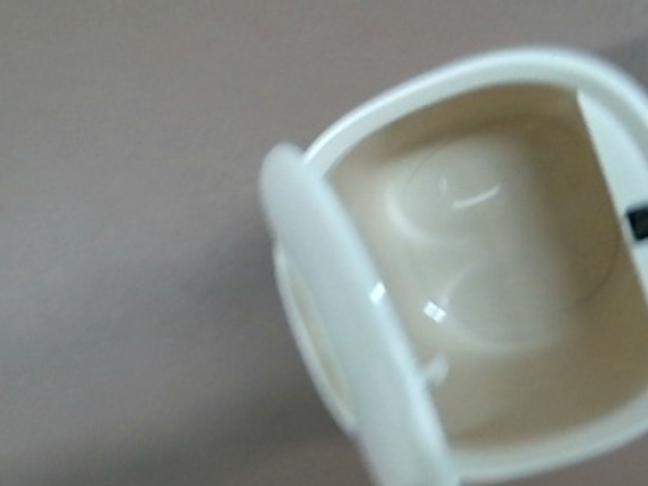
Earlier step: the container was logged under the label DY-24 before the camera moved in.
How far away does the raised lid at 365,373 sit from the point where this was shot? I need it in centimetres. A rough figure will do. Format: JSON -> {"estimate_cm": 22}
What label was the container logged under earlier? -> DY-24
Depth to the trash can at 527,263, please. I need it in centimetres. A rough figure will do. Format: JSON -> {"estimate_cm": 36}
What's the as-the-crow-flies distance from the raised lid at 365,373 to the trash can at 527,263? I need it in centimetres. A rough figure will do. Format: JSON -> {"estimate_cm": 17}
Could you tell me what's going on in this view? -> A glossy off-white container with rounded corners is seen from above against a plain greyish-brown surface. A smooth pale piece crosses its left side, and its shiny interior looks beige. The picture is a little blurry.
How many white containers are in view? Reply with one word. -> One
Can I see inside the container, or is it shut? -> It is open, so its inside is visible.
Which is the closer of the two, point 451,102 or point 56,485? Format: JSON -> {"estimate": "point 451,102"}
